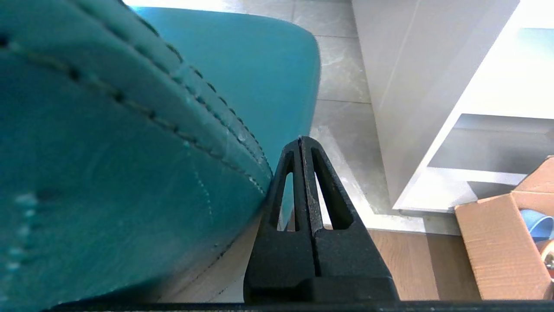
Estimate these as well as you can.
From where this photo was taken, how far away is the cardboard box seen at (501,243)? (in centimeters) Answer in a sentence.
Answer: The estimated depth of the cardboard box seen at (501,243) from the camera is 61.2 cm.
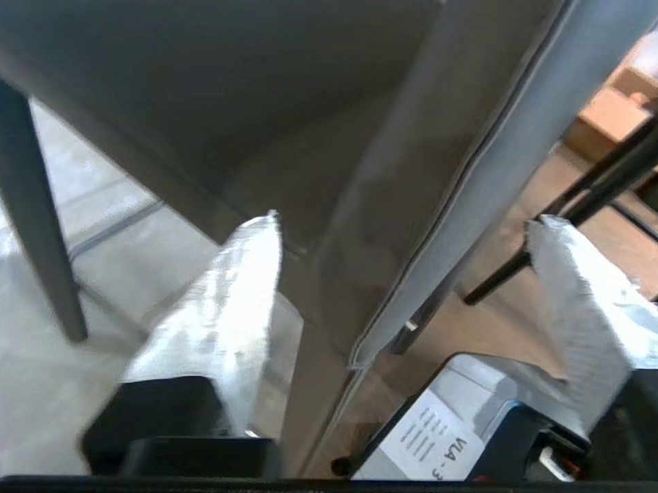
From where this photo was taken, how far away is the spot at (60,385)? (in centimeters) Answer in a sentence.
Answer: The estimated depth of the spot at (60,385) from the camera is 70.4 cm.
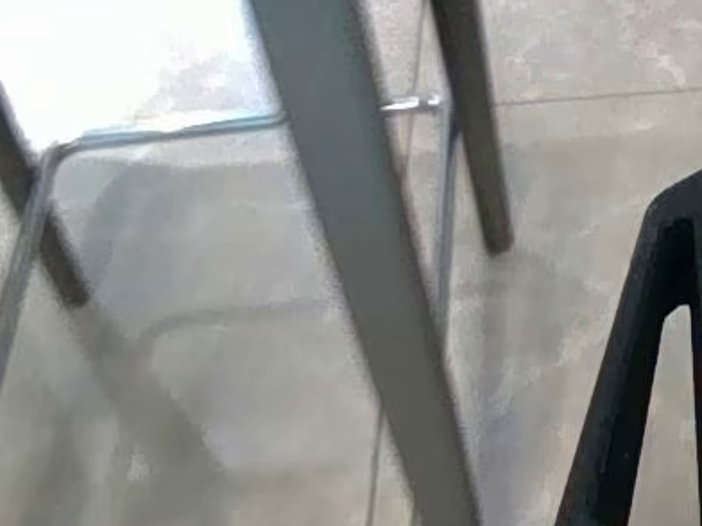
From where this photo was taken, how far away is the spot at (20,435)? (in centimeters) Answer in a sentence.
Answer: The estimated depth of the spot at (20,435) from the camera is 102.8 cm.
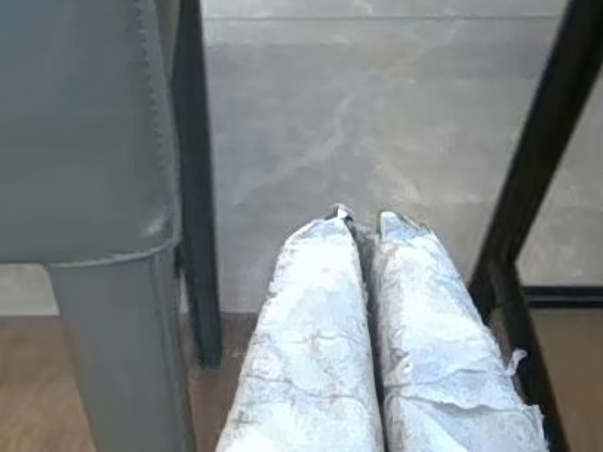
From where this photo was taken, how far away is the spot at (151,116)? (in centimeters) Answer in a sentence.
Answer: The estimated depth of the spot at (151,116) from the camera is 28.3 cm.
